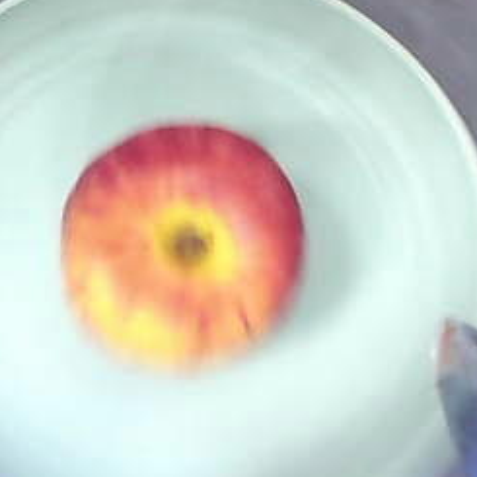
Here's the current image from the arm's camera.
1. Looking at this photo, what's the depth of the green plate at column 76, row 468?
10.6 in.
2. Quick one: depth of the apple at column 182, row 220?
8.7 in.
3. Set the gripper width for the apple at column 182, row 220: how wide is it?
2.5 in.
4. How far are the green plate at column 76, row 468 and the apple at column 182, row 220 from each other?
3.8 in.
